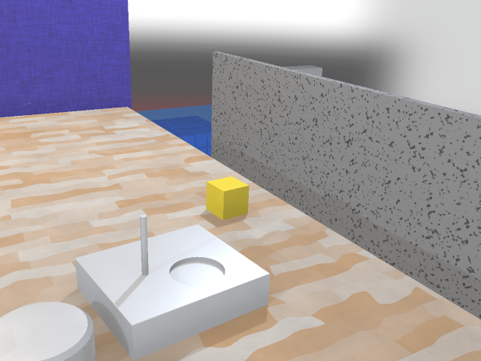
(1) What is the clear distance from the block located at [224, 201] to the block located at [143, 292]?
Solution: 9.2cm
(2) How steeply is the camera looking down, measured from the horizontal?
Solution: 21°
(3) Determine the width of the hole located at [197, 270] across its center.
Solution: 5.5cm
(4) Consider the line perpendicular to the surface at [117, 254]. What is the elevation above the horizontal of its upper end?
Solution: 90°
